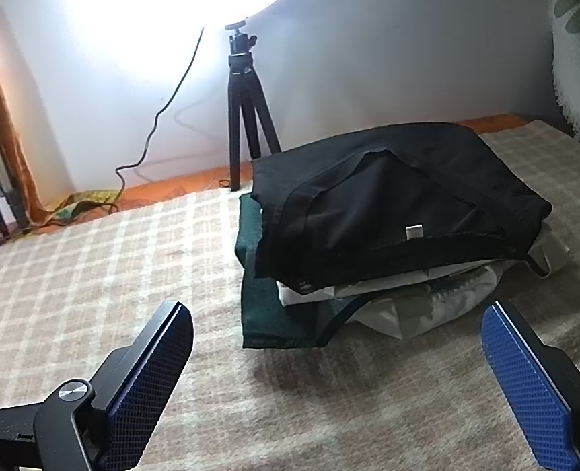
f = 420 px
Can you tell how far the spot at pixel 502,212 is from the camera?
[A] 0.301 m
[B] 0.566 m
Answer: A
What depth would a depth sensor at the camera report for the spot at pixel 428,63?
[A] 1.112 m
[B] 0.321 m
[C] 0.597 m
Answer: C
The spot at pixel 375,12 is less than 0.3 m from camera, true?
[A] No
[B] Yes
Answer: A
What is the depth value of the spot at pixel 17,58?
[A] 0.456 m
[B] 0.872 m
Answer: A
